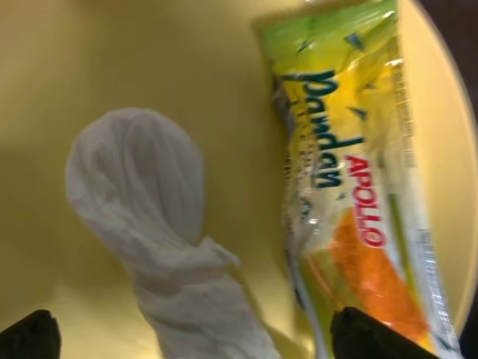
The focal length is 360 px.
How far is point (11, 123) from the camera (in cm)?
10.4
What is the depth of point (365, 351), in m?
0.07
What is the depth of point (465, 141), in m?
0.13
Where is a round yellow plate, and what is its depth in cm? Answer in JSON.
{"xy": [3, 71], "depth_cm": 9.7}
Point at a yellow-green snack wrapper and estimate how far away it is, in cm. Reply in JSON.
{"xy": [359, 240], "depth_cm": 12.2}
